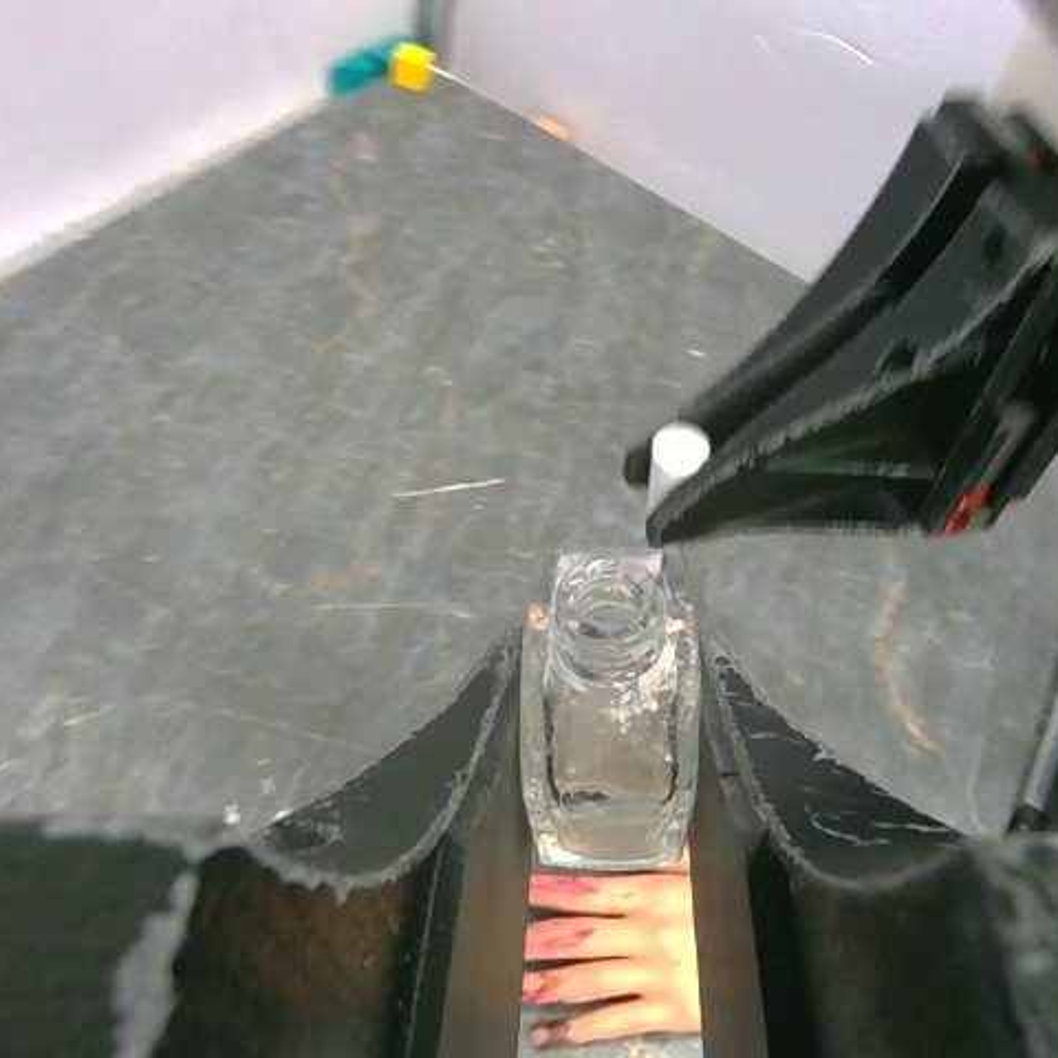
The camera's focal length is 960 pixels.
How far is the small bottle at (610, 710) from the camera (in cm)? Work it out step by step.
True size: about 4.1 cm
Endpoints: (610, 552), (610, 869)
Size in the image = 869 - 552 = 317 px
Distance = focal length * true size / size in the image = 960 * 4.1 / 317 = 12.4 cm
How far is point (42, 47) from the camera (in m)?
0.569
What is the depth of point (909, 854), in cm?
7.0
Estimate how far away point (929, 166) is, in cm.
22.5
